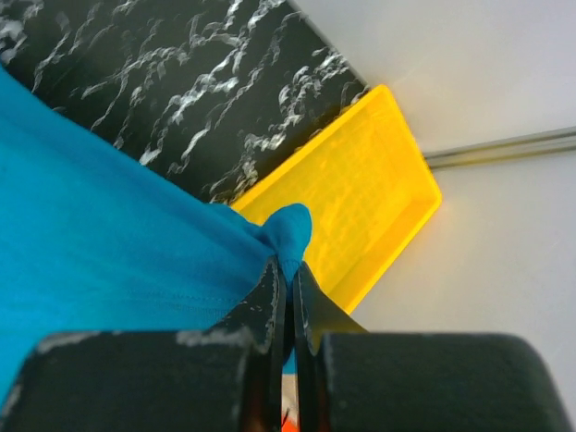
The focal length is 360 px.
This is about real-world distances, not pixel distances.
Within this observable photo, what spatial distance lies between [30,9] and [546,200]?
70.0cm

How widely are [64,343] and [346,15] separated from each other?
622 millimetres

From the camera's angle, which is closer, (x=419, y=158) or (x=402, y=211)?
(x=419, y=158)

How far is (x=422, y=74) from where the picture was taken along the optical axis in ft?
1.887

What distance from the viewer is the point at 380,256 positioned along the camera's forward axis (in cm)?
61.5

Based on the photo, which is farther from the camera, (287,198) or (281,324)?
(287,198)

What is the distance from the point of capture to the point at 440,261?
593 mm

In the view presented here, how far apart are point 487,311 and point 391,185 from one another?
286mm

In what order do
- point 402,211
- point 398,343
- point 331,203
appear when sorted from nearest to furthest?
point 398,343 → point 331,203 → point 402,211

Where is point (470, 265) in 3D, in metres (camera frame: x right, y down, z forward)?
(0.279, 0.075, 0.546)

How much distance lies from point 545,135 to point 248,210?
0.470 meters

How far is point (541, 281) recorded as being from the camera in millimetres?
453

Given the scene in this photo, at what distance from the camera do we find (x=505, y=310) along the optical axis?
466 mm

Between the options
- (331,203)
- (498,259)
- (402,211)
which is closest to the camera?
(498,259)

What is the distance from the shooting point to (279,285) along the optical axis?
108 millimetres

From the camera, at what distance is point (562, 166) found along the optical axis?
521 millimetres

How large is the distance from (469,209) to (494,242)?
89mm

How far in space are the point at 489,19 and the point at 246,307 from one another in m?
0.522

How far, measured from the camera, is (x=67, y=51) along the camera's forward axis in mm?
425

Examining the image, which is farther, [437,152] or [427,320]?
[437,152]

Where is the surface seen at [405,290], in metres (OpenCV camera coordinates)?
(0.200, 0.127, 0.611)

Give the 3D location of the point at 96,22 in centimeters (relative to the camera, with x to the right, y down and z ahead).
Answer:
(-23.3, -23.5, 44.1)

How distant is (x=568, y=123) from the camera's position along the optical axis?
1.687ft
